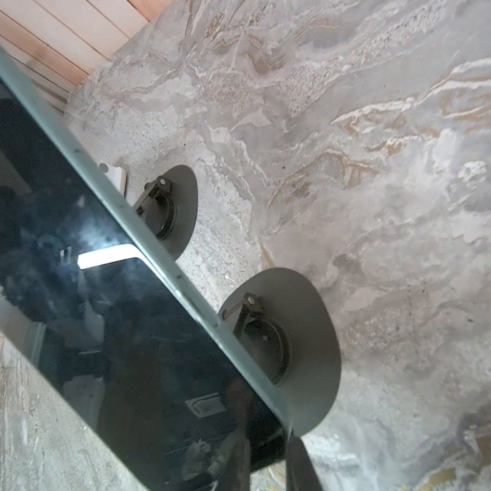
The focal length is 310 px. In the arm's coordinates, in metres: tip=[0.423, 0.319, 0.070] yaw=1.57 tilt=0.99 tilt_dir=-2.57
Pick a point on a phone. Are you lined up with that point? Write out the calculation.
Phone: at (57, 272)
Spot straight below the gripper: (271, 453)
Gap right in the image ≈ -0.038 m
Gap up in the image ≈ 0.049 m
Image right, in the arm's axes = (cos(yaw), sin(yaw)) = (cos(1.57), sin(1.57)) = (0.001, 1.000)
Image up, in the arm's axes = (-sin(yaw), cos(yaw)) = (-1.000, 0.001)
Move = gap right × image right + gap up × image up = -0.038 × (0.001, 1.000) + 0.049 × (-1.000, 0.001) = (-0.049, -0.038) m
Goal = tip + move = (0.423, 0.319) + (-0.049, -0.038) = (0.374, 0.281) m
Length of the move = √((-0.049)² + (-0.038)²) = 0.062 m
Lined up (within 0.02 m)? 0.062 ≥ 0.02, so no
